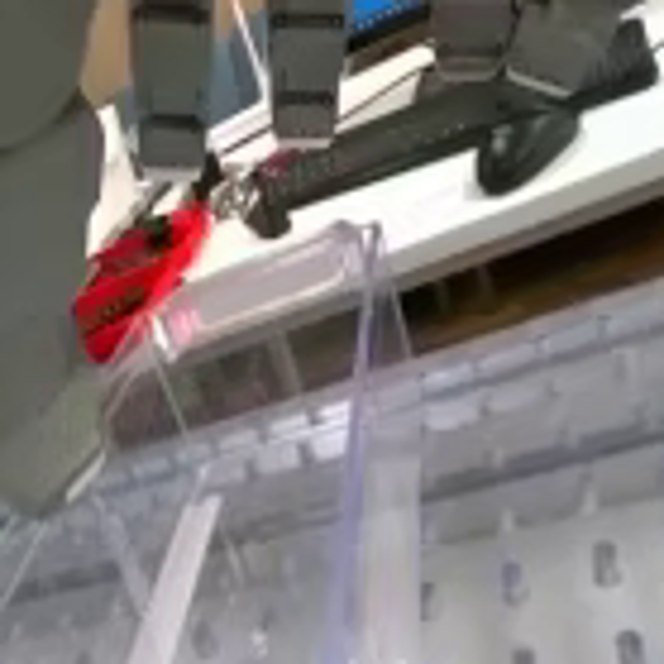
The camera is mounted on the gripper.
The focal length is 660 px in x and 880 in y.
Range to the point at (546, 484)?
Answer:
I'd say 9.6 in.
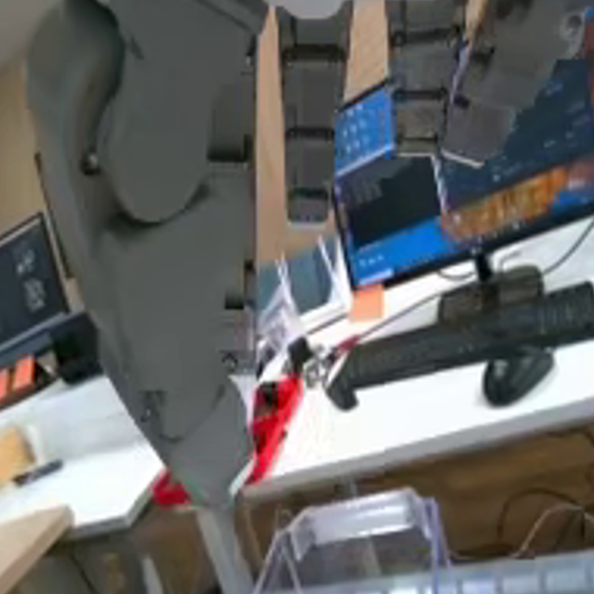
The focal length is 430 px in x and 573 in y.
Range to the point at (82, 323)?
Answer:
I'd say 44.1 in.
